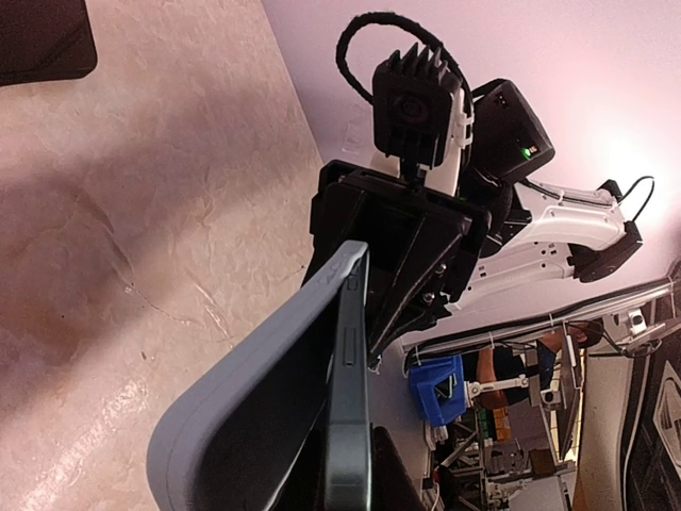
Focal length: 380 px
Looking at this photo, what's the depth of the spot at (531, 285)?
Answer: 746 mm from the camera.
Tell me the distance from the camera to the spot at (581, 145).
Answer: About 606 mm.
The spot at (448, 347): more than 540 mm from the lens or not? Answer yes or no.
Answer: Yes
From where the camera stands, is the spot at (76, 256) or the spot at (582, 472) closer?
Answer: The spot at (76, 256), I think.
